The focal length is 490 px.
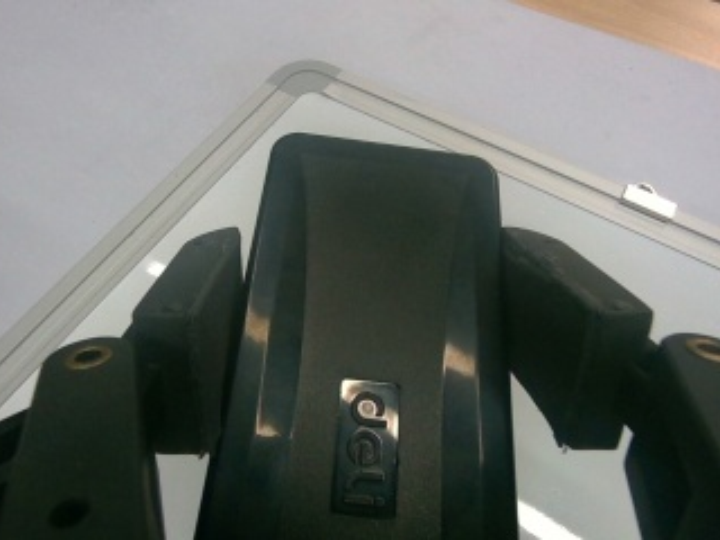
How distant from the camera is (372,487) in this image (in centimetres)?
7.1

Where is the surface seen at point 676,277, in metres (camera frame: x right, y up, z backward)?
(0.111, -0.003, -0.178)

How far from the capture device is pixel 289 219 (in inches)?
3.42

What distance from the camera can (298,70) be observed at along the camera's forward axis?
22.2 centimetres

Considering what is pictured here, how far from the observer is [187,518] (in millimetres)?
132

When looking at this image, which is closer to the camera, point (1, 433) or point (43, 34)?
point (1, 433)

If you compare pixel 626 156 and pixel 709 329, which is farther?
pixel 626 156

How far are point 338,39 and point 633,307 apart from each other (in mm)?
228

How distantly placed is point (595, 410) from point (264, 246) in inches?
2.35

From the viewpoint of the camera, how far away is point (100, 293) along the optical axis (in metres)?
0.171

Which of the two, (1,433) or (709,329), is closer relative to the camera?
(1,433)

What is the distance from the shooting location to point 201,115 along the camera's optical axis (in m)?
0.223

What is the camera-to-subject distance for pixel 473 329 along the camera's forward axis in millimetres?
86

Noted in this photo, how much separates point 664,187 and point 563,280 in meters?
0.167

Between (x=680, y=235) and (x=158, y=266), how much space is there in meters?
0.191

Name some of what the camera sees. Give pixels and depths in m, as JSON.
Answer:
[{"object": "black whiteboard eraser", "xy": [370, 372], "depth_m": 0.080}, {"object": "small metal clip", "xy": [644, 199], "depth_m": 0.188}]

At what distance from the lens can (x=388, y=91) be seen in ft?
0.703

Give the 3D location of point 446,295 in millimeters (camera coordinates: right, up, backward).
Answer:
(15, -5, -86)
